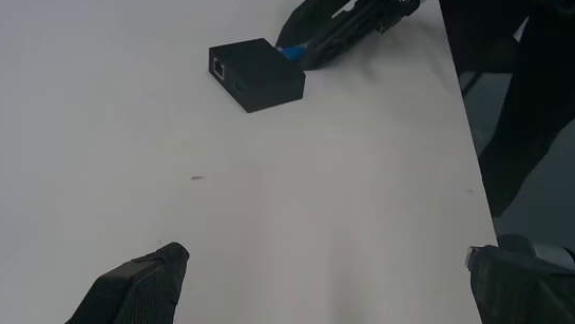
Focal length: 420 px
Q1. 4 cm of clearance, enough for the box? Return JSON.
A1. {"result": false}

